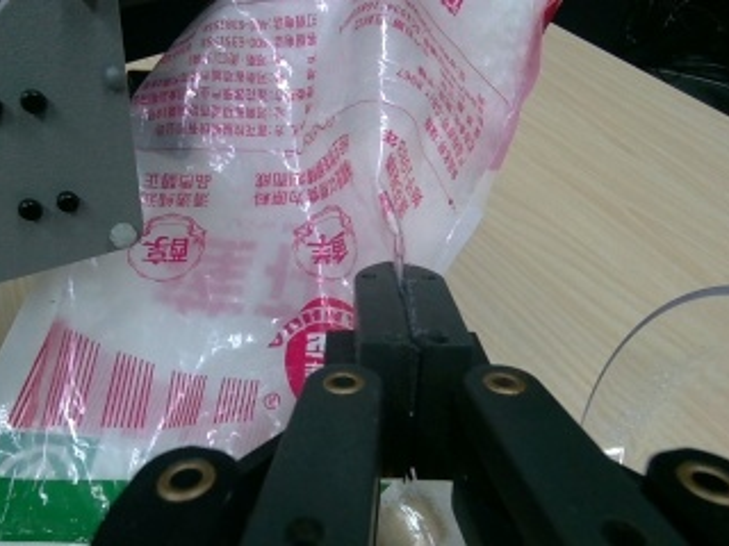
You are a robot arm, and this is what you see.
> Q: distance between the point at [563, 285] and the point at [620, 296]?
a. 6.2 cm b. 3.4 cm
b
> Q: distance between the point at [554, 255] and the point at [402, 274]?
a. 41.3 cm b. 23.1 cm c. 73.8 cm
b
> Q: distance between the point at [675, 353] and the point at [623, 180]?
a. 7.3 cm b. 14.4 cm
b
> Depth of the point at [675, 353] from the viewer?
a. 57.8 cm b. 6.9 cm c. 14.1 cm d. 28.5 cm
d
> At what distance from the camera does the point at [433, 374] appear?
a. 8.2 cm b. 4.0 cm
a
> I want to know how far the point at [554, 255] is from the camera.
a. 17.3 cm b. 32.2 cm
b
